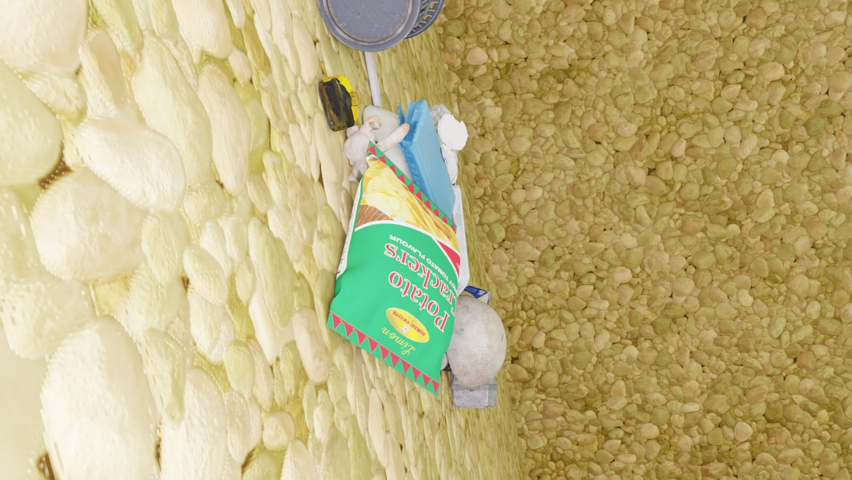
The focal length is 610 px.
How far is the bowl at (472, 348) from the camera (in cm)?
113.5
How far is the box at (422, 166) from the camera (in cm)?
97.7
